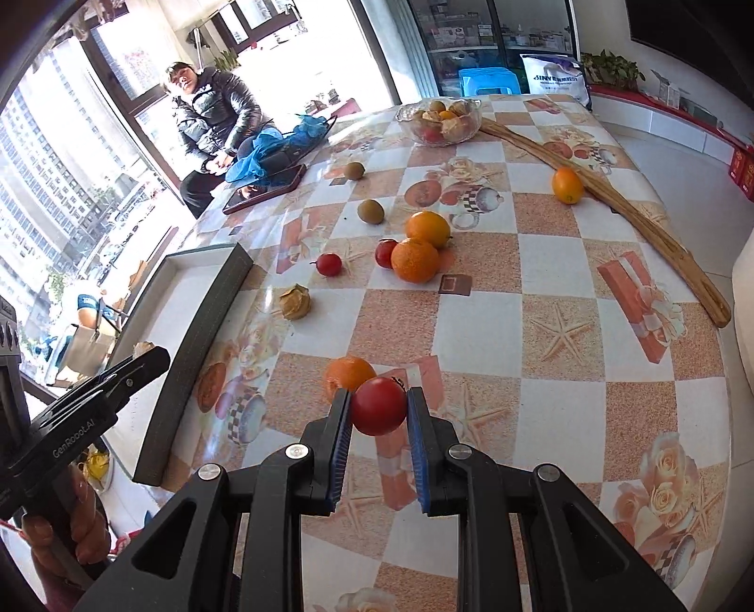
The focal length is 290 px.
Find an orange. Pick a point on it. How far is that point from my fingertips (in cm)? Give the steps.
Where the fingertips would meet: at (382, 401), depth ≈ 12.9 cm
Orange: at (347, 372), depth ≈ 17.7 cm
Ahead = object depth - fingertip depth = 17.7 - 12.9 = 4.8 cm
Right of the fingertips ≈ -2.2 cm
Down from the fingertips ≈ -0.5 cm
Distance = sqrt(ahead^2 + right^2 + down^2) = sqrt(4.8^2 + (-2.2)^2 + (-0.5)^2) = 5.3 cm
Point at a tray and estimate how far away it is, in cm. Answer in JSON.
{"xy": [207, 320], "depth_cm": 26.0}
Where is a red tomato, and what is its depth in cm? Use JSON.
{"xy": [379, 406], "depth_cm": 10.8}
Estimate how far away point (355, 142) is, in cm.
43.2
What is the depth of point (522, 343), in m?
0.181
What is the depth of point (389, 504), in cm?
15.4
